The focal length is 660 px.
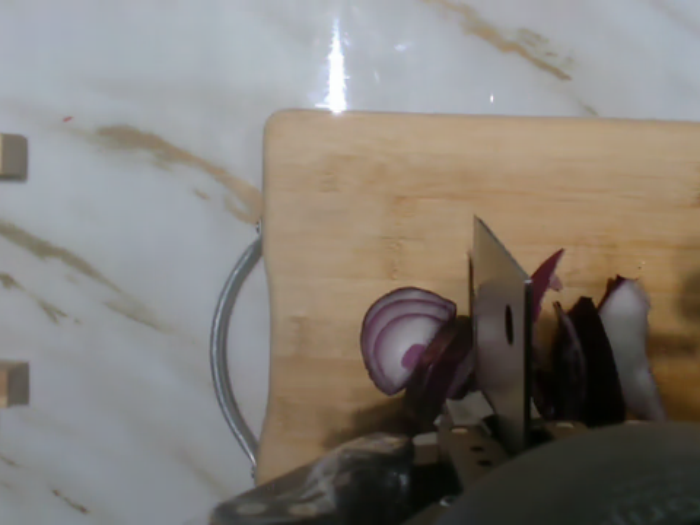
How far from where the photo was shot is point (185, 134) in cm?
33.2

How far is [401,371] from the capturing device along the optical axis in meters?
0.298

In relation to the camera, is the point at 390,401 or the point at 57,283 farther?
the point at 57,283

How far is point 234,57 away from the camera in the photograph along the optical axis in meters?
0.327

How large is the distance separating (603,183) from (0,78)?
0.296 metres

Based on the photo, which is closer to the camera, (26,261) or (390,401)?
(390,401)

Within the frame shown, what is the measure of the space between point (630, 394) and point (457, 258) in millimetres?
100

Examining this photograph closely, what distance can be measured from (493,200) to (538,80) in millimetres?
65

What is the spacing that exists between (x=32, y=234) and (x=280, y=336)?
13.7 centimetres

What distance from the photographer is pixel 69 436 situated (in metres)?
0.348

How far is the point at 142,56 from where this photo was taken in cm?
32.9

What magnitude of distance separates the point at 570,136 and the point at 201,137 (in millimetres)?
178

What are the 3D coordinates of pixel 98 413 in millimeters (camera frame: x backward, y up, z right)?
(-346, -78, -130)

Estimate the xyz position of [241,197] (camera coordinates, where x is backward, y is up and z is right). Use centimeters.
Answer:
(-33.3, 3.2, -5.4)

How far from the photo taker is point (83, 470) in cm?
34.9

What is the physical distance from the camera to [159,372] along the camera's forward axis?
13.49 inches

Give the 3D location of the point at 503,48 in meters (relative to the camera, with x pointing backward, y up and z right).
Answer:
(-0.320, 0.104, 0.075)

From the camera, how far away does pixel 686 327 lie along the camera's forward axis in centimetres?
30.7

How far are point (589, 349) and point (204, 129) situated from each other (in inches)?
8.33

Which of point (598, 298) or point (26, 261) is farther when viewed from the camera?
point (26, 261)

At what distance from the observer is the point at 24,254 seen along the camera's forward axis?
1.121 feet
